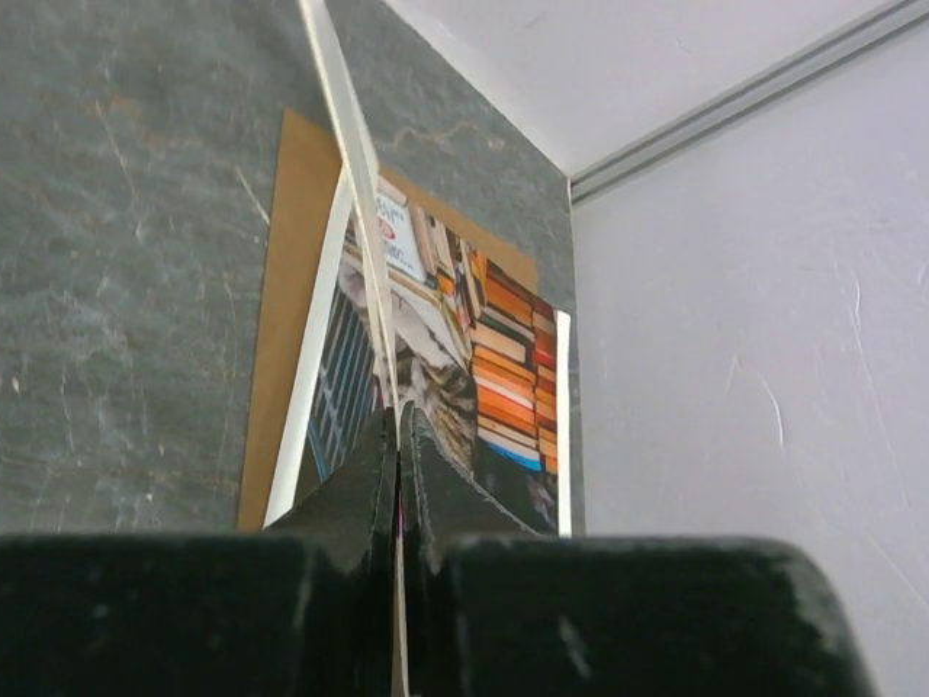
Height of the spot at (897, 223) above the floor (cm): 28.0
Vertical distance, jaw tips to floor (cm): 20.7
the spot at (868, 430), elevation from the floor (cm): 22.1
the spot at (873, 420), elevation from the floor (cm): 22.5
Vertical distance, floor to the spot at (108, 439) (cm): 0.0
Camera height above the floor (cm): 31.3
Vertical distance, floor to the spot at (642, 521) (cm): 3.8
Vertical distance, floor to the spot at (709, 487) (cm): 9.7
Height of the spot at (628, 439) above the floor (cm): 2.6
